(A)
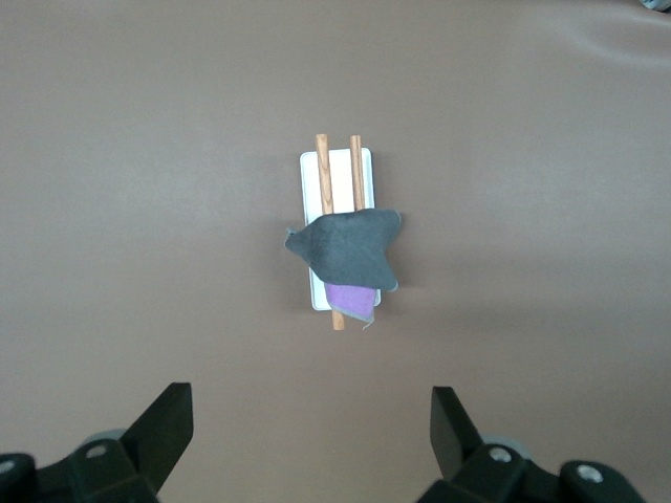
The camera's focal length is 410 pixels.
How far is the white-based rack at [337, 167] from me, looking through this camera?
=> 24.0 inches
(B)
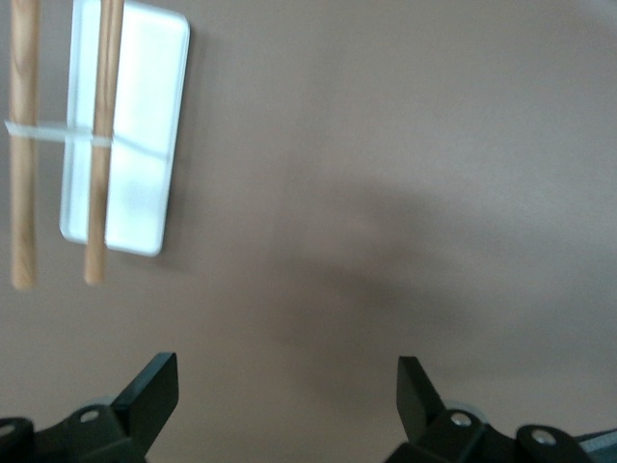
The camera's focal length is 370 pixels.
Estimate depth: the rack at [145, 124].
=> 14.7 inches
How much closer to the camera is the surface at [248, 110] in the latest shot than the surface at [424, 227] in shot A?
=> 9.6 inches
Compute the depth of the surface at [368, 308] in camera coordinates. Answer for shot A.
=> 20.6 inches
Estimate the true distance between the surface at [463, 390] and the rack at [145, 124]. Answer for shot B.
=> 19.2 inches
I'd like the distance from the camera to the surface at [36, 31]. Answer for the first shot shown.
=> 23.5 inches
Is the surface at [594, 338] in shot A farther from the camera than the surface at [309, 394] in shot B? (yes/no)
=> Yes
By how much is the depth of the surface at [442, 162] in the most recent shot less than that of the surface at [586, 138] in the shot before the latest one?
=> 8.3 inches
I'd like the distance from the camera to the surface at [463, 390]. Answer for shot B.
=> 18.7 inches
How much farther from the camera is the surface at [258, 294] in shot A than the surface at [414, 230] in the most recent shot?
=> 8.3 inches
